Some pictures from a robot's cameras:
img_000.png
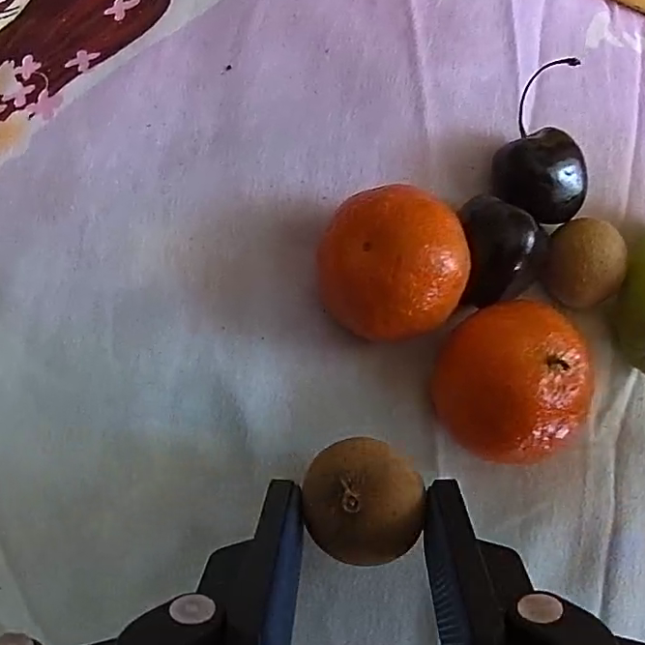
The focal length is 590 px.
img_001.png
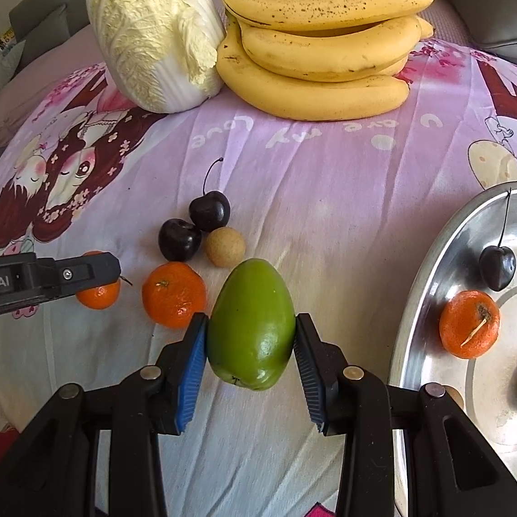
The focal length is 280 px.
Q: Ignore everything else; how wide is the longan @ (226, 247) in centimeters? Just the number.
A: 2.7
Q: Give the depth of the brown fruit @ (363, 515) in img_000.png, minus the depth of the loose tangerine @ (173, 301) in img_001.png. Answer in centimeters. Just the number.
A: -4.3
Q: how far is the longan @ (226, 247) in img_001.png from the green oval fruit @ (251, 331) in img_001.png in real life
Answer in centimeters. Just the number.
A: 7.8
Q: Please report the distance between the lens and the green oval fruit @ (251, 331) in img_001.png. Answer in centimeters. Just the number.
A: 10.0
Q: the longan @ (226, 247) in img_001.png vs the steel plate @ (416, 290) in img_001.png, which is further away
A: longan
